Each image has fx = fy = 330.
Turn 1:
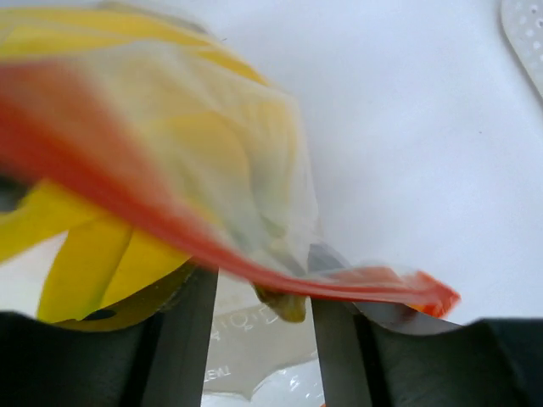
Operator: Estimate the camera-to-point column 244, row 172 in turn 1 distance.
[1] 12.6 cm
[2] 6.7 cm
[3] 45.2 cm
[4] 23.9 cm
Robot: 4
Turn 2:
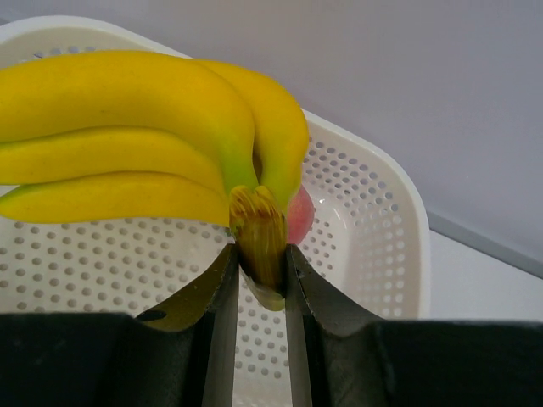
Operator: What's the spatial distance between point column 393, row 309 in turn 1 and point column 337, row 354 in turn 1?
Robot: 2.3 cm
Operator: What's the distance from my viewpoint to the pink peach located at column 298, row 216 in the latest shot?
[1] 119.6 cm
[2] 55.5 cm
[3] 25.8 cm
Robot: 3
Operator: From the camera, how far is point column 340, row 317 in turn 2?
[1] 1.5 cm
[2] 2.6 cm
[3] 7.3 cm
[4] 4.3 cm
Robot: 3
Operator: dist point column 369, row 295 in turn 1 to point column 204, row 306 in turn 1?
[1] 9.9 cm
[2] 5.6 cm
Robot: 2
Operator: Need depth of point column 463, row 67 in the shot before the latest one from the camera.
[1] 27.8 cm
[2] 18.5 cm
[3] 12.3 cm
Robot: 1
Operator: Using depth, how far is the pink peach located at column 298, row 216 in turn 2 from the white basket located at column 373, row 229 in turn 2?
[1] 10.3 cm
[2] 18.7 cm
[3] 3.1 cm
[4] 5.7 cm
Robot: 1
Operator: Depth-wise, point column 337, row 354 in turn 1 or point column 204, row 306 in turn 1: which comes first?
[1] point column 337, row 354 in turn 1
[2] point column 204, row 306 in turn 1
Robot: 1
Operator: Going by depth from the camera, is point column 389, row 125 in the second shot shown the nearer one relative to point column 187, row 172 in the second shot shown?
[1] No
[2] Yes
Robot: 1
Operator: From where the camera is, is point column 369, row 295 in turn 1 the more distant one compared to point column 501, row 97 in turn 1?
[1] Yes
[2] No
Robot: 2
